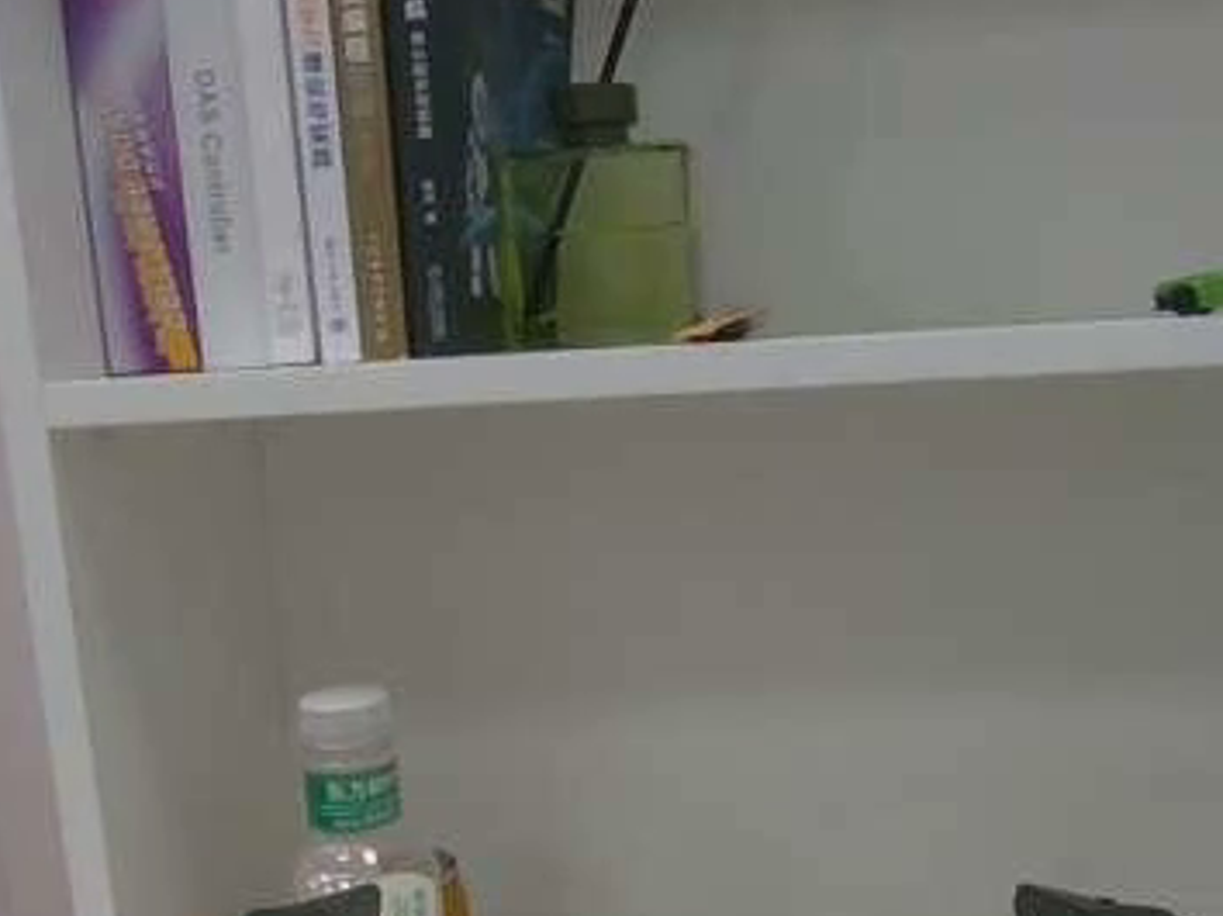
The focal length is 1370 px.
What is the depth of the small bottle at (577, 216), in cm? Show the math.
Actual size ≈ 8.8 cm
Endpoints: (501, 221), (691, 209)
Size in pixels = √((691 - 501)² + (221 - 209)²) = 190 px
Depth = focal length · actual size / size in pixels = 1370 · 8.8 / 190 = 63.5 cm
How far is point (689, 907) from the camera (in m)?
0.81
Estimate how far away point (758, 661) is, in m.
0.78
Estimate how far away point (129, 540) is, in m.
0.61
